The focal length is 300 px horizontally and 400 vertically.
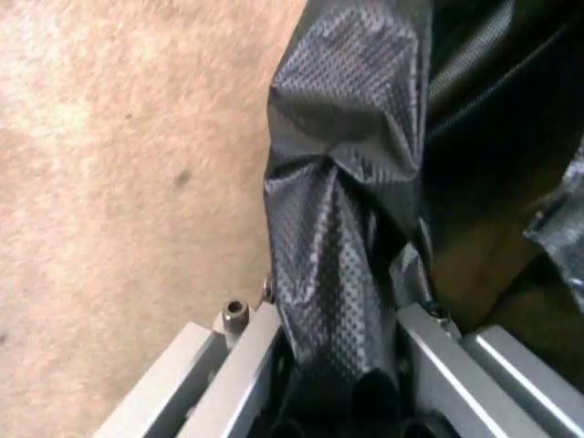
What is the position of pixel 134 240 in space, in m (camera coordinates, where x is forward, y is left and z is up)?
(0.353, 0.191, -0.017)

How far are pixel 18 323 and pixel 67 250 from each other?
0.241 feet

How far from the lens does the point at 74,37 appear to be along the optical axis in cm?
36.6

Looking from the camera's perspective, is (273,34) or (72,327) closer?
(72,327)

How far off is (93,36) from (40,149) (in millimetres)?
124

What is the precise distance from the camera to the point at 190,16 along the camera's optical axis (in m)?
0.39

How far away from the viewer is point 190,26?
0.39m

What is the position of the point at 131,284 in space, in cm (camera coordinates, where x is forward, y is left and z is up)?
(34.7, 19.1, -5.6)

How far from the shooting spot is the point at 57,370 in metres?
0.32

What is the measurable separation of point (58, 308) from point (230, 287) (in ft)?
0.63

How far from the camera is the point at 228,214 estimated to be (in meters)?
0.37

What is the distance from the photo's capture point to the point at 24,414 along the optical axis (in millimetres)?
310

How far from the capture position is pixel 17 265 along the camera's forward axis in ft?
1.07

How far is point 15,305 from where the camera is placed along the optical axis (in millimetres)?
322

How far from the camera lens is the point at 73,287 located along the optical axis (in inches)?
13.21

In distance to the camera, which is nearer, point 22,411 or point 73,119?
point 22,411

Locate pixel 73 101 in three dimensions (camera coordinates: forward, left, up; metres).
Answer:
(0.359, 0.272, 0.111)

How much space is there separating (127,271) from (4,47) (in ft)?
0.84

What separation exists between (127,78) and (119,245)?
0.16m

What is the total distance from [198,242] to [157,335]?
94mm

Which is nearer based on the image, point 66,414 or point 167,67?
point 66,414
